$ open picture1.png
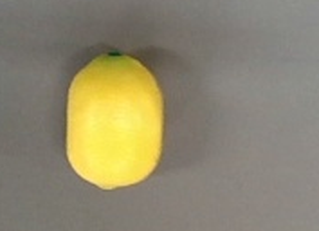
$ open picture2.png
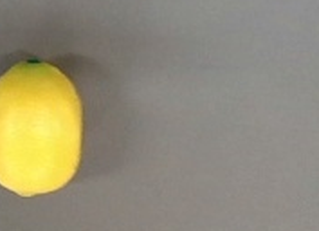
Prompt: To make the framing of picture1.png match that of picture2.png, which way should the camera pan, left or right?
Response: right

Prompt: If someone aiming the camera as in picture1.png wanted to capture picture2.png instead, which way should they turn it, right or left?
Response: right

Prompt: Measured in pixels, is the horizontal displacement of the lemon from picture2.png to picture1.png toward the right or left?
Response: right

